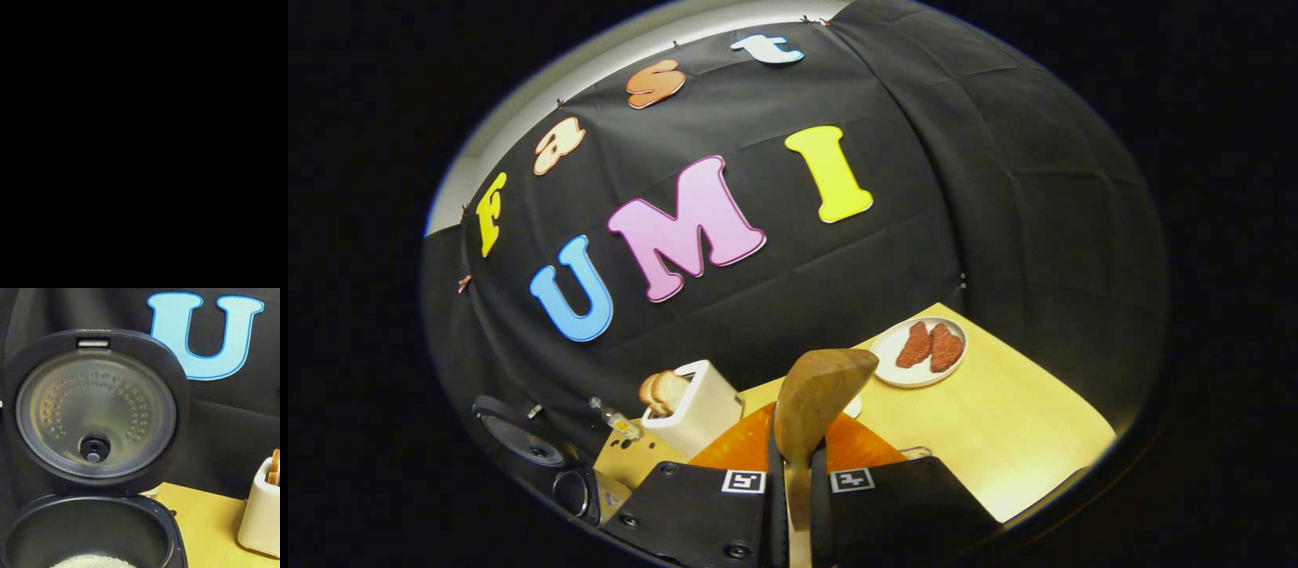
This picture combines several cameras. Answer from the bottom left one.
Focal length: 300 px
Distance of the point at (279, 536) from the lens in inches? Round it. Leave out the unit.
18
Is it the case that the point at (225, 408) lies farther from the camera than the white toaster located at (277, 508)?
Yes
Which would the camera see as farther away: the point at (136, 366) or the point at (171, 497)?
point at (171, 497)
What's the z-distance of the point at (108, 430) from the camera in inches? Round it. Leave out the unit.
15
The point at (164, 418) is how far from the camera in inches? Round it. Leave out the unit.
14
